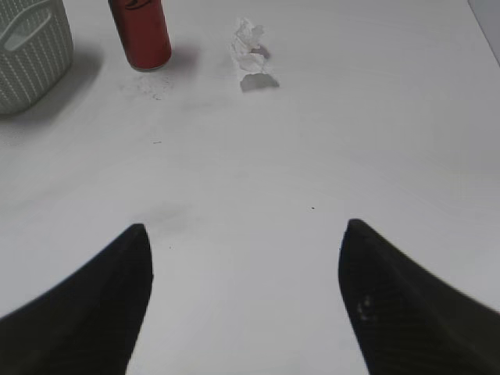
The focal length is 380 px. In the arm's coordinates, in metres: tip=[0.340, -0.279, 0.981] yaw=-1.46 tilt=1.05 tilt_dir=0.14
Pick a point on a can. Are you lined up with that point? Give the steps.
Can: pixel (141, 31)
Where the gripper would land if it went straight down: (258, 360)
Error right in the picture: about -0.111 m
Error up in the picture: about 0.305 m
Picture right, in the arm's axes = (cos(yaw), sin(yaw)) = (cos(-1.46), sin(-1.46)) = (0.111, -0.994)
Picture up, in the arm's axes = (-sin(yaw), cos(yaw)) = (0.994, 0.111)
Move = error right * picture right + error up * picture up = -0.111 * (0.111, -0.994) + 0.305 * (0.994, 0.111) = (0.291, 0.144) m
Goal = tip + move = (0.340, -0.279) + (0.291, 0.144) = (0.631, -0.135) m
Distance to move = sqrt(0.291^2 + 0.144^2) = 0.325 m
Lined up (within 0.02 m)? 0.325 >= 0.02, so no
